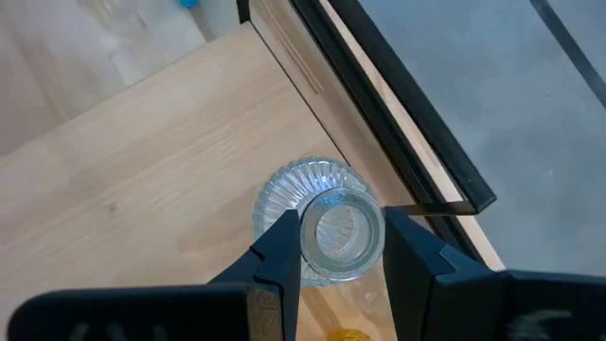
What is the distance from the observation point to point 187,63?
25.5cm

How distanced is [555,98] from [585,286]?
5.436 feet

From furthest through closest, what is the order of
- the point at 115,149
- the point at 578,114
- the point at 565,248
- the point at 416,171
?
the point at 578,114, the point at 565,248, the point at 416,171, the point at 115,149

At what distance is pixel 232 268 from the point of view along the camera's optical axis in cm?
6.5

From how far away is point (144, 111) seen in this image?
9.72 inches

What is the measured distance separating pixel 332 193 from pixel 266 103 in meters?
0.167

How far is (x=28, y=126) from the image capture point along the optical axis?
0.280 meters

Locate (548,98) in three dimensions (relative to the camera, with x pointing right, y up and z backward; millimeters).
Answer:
(1023, 311, -1295)

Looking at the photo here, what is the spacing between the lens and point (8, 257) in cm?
22.4

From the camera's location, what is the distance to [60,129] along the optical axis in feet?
0.786

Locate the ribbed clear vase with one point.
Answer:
(312, 224)

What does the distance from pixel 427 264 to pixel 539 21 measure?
174.7cm

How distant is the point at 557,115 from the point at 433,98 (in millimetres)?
552

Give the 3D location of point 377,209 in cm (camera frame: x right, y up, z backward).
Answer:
(2.3, -1.3, -10.4)

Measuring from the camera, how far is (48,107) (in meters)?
0.284

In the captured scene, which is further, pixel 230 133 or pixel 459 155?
pixel 230 133

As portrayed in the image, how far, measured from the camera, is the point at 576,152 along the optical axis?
1.275 m

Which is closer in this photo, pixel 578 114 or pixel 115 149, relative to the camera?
pixel 115 149
